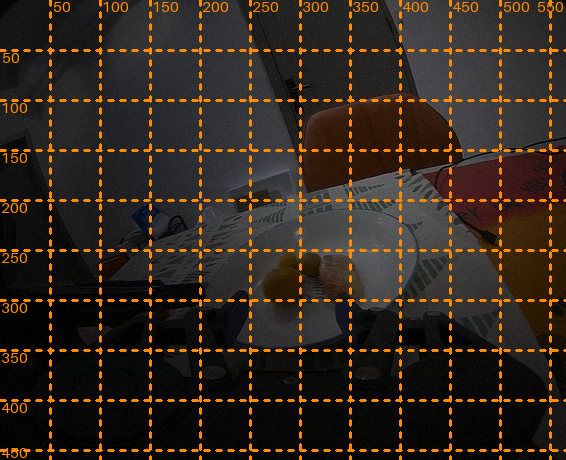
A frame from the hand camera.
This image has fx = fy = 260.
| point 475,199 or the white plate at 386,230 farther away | Point 475,199 |
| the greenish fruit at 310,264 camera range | 26 centimeters |
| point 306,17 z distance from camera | 124 centimeters |
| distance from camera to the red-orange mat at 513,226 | 23 centimeters |
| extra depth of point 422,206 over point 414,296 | 11 centimeters |
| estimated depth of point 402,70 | 132 centimeters |
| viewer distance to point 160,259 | 49 centimeters |
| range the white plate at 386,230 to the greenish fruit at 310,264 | 8 centimeters |
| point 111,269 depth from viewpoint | 214 centimeters |
